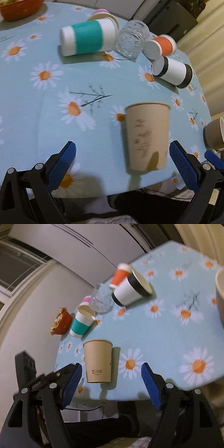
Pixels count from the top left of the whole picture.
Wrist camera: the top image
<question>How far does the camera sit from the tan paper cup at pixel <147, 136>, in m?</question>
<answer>0.135 m.</answer>
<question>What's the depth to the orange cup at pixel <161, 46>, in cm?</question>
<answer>That's 26.4 cm.</answer>
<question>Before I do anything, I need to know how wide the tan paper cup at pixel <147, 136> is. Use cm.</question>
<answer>Around 5.7 cm, I'd say.</answer>
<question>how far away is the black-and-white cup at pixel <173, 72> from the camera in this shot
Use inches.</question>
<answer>Maybe 9.7 in.</answer>
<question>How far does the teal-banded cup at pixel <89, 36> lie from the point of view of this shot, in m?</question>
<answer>Around 0.155 m.</answer>
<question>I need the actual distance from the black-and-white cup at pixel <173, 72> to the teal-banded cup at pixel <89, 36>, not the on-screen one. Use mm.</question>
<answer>Estimated: 197 mm.</answer>
